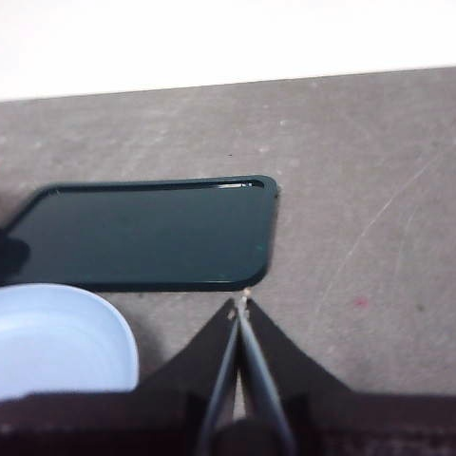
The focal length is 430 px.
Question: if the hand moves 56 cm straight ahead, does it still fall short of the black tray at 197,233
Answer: No.

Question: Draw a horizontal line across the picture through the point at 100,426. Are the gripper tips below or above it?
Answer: Above.

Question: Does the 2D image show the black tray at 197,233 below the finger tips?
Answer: No.

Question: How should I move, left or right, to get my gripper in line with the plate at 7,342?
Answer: Left.

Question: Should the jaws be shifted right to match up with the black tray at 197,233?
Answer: No.

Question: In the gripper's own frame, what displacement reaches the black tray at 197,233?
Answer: 3.7 cm to the left / 6.8 cm down / 24.2 cm forward.

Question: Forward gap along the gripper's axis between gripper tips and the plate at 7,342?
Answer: 15.2 cm.

